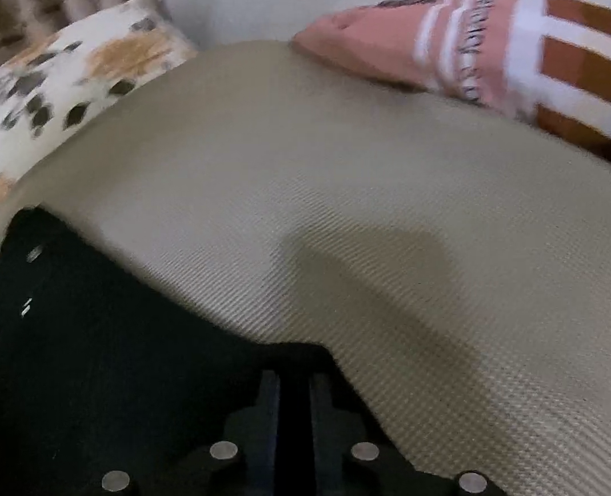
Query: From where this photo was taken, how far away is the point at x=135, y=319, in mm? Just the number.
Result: 156
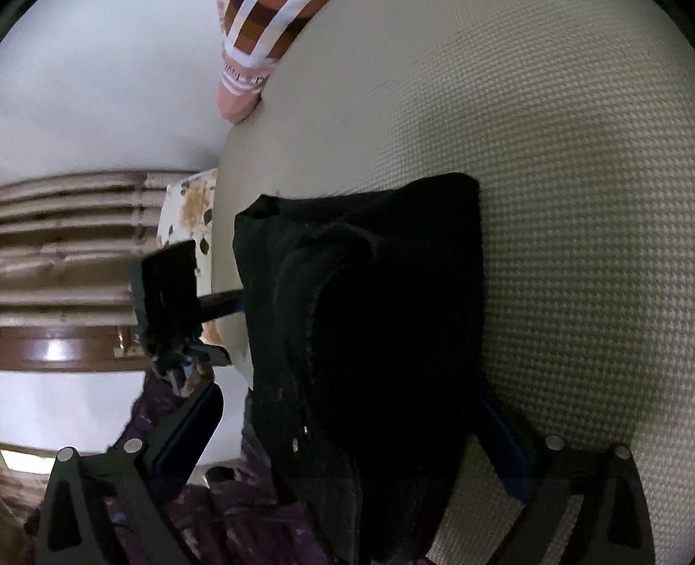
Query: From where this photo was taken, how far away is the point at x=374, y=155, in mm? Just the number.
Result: 163
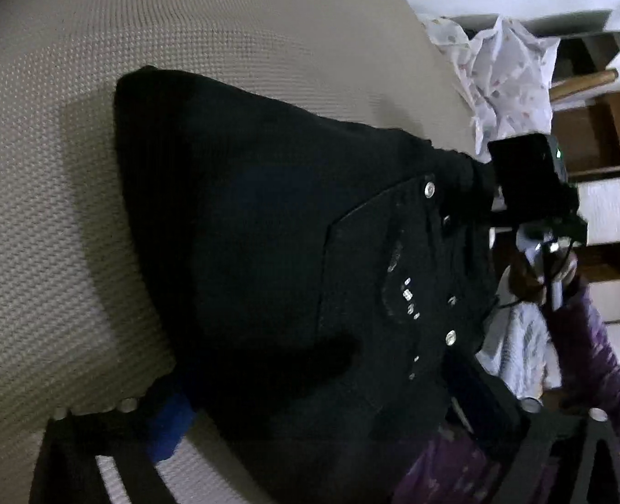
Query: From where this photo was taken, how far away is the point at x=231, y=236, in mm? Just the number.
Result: 96
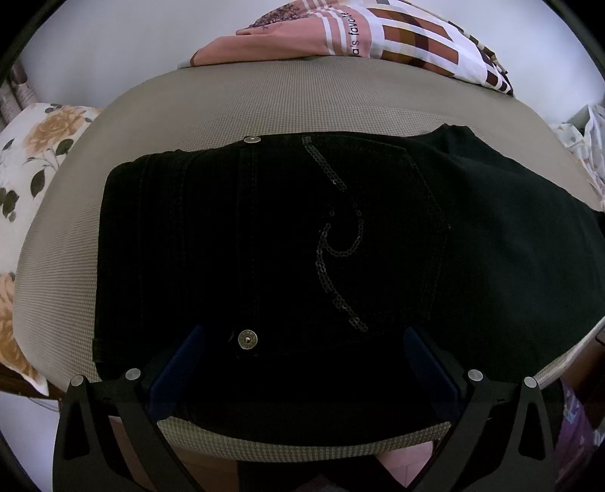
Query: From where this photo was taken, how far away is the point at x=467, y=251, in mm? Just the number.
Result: 112
